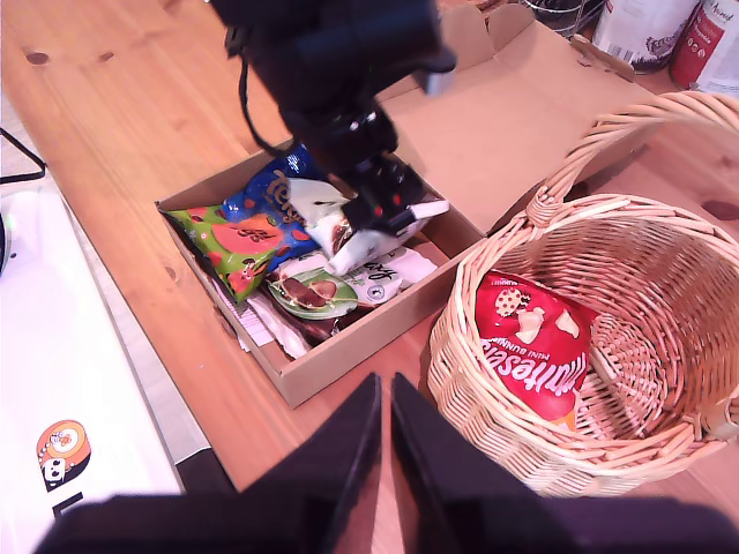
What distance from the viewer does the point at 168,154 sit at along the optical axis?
55.7 cm

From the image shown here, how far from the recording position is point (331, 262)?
1.419ft

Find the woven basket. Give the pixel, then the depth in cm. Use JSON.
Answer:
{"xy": [498, 428], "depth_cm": 30.3}

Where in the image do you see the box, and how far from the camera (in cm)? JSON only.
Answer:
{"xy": [358, 342], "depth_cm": 39.0}

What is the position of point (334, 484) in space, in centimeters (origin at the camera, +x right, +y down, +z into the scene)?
(-0.7, 3.1, 8.0)

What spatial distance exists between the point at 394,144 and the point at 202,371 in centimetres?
23.4

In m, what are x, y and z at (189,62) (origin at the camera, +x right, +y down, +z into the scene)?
(-0.230, -0.267, 0.645)

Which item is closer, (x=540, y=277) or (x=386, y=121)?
(x=386, y=121)

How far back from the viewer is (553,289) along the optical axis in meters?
0.449

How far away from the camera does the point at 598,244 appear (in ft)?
1.337

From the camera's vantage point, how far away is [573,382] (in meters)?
0.380

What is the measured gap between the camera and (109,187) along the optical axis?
0.529 meters

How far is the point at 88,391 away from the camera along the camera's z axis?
1.343 ft

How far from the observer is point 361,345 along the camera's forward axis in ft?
1.313

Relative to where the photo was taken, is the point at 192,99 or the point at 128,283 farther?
the point at 192,99

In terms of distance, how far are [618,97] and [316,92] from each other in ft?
1.188

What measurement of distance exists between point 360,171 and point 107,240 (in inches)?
10.85

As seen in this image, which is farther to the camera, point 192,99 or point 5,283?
point 192,99

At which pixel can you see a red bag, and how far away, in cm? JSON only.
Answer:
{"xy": [527, 342], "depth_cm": 37.4}

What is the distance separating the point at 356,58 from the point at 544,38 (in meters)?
0.381
